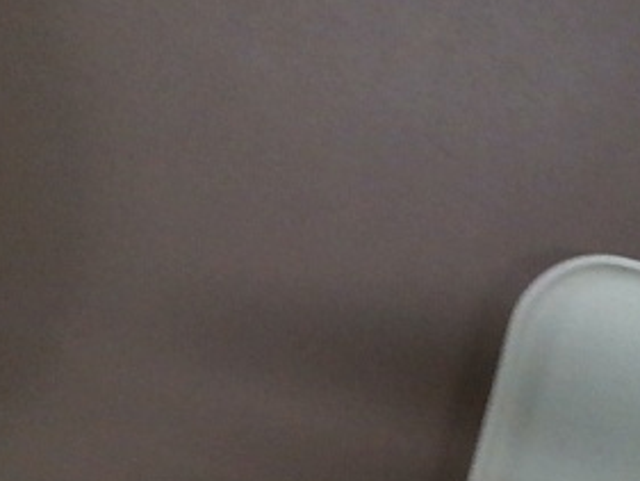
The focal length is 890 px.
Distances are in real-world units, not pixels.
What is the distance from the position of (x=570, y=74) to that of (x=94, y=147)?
0.189m

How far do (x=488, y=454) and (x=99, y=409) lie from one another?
166 millimetres

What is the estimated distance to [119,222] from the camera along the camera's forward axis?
371 millimetres

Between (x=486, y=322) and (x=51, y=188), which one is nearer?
(x=486, y=322)

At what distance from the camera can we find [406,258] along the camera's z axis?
35.1 cm

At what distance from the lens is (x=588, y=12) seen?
1.095ft

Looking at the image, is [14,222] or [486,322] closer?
[486,322]

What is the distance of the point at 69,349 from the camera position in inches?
14.91

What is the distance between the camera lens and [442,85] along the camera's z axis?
13.59 inches

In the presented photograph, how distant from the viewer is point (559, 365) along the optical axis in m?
0.340

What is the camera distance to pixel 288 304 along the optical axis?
361mm

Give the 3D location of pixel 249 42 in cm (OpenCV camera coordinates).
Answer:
(-2.7, -7.5, 35.7)

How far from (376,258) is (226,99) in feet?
0.282

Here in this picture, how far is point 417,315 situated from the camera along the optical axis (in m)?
0.352

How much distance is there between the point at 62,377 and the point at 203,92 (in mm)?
134

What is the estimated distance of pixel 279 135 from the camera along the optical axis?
1.174 feet

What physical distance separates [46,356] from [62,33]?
0.433 feet

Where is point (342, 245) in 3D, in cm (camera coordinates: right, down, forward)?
(1.0, 0.2, 35.6)

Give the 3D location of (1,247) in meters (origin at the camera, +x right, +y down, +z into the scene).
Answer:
(-0.132, 0.004, 0.380)

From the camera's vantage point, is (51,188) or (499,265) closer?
(499,265)

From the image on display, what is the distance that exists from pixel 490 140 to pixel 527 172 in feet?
0.061
